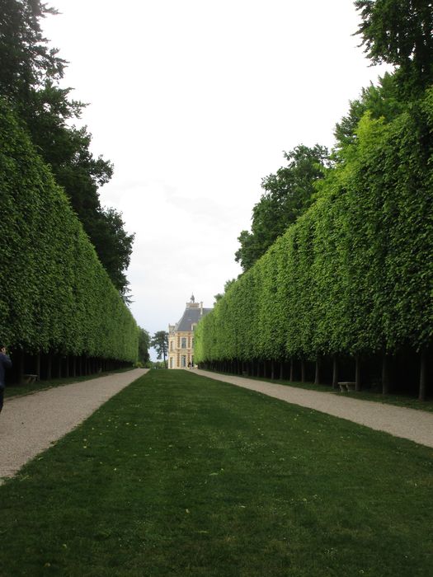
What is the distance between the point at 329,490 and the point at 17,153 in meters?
17.0

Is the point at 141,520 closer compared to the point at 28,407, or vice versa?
the point at 141,520

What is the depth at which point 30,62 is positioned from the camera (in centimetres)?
3073

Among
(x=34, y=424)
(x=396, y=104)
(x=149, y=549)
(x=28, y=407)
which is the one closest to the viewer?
(x=149, y=549)

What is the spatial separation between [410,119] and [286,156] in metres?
33.4

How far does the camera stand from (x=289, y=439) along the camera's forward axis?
9102 millimetres

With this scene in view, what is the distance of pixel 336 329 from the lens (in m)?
21.2

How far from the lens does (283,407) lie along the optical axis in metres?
14.5

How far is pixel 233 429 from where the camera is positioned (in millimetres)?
10180

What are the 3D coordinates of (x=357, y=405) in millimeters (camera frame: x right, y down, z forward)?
(4515, 3736, 16234)

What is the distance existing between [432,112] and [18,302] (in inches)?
581

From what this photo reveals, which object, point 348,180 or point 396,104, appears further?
point 396,104

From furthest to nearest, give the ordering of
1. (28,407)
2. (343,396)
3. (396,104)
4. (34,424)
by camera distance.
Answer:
(396,104) > (343,396) > (28,407) > (34,424)

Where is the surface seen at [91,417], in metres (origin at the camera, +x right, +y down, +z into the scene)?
(-2.81, 2.92, 11.45)

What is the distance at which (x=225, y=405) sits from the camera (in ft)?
47.9

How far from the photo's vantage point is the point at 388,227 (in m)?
17.3

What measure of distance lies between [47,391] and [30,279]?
4.38 m

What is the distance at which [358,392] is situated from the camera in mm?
20547

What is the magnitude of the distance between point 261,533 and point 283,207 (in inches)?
1726

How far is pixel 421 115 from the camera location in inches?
603

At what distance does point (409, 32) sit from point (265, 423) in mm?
12678

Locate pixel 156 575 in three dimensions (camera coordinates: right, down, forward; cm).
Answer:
(-44, 208, 367)

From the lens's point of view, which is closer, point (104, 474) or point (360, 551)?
point (360, 551)
